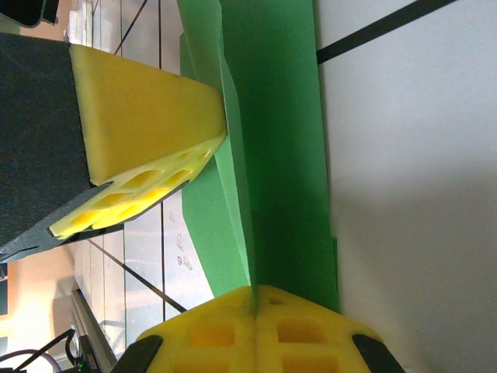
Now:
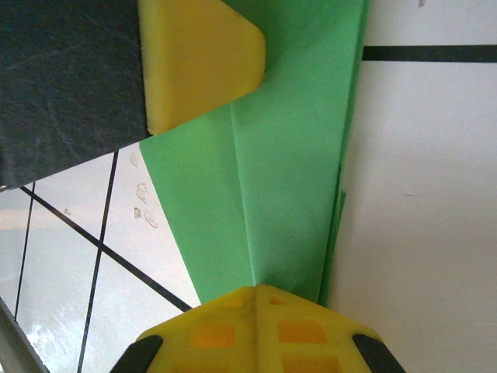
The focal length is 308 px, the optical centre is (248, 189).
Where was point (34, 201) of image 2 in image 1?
[125, 272]
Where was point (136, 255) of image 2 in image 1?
[183, 297]
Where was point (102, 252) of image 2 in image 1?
[165, 302]
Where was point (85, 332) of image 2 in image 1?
out of view
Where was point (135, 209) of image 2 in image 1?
[178, 258]
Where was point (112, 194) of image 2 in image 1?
[164, 250]
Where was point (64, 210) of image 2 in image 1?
[141, 274]
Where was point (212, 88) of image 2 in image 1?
[160, 142]
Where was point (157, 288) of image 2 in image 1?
hidden
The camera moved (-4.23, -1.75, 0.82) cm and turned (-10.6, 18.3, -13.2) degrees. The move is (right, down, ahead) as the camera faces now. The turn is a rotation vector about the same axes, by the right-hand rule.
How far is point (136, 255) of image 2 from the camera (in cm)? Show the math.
Match in image 1: (183, 297)
Lens distortion: small
Without the rotation = (183, 297) rotated by (10.6, -18.3, 13.2) degrees = (55, 216)
Shift in x = 55 - 136 = -81 px
Pixels from centre = 55 - 248 = -193 px
Depth = (focal length * move right - pixels from centre * move ahead) / shift = (308 * (-4.23) - (-193) * 0.82) / (-81) = (-1302.84 - (-158.26)) / (-81) = -1144.58 / (-81) = 14.1 cm
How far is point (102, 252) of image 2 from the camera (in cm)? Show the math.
Match in image 1: (165, 302)
Lens distortion: small
Without the rotation = (165, 302) rotated by (10.6, -18.3, 13.2) degrees = (32, 218)
Shift in x = 32 - 102 = -70 px
Pixels from centre = 32 - 248 = -216 px
Depth = (focal length * move right - pixels from centre * move ahead) / shift = (308 * (-4.23) - (-216) * 0.82) / (-70) = (-1302.84 - (-177.12)) / (-70) = -1125.72 / (-70) = 16.1 cm
